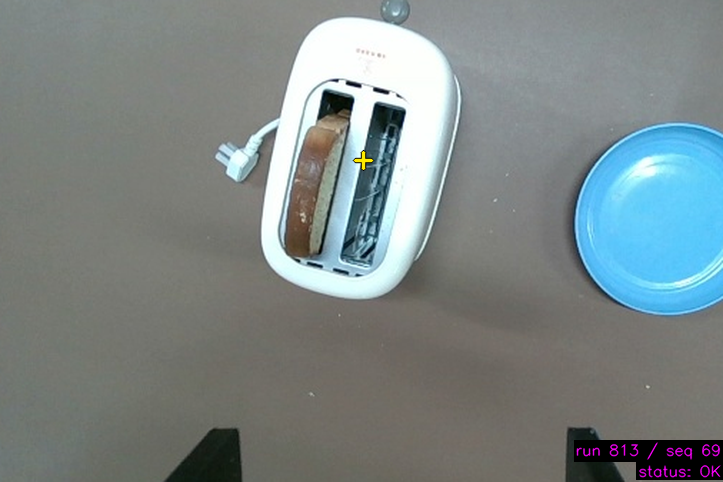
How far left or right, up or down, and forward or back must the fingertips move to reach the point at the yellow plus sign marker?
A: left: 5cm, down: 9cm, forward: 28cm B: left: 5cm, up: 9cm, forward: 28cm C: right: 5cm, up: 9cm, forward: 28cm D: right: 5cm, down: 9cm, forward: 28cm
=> B
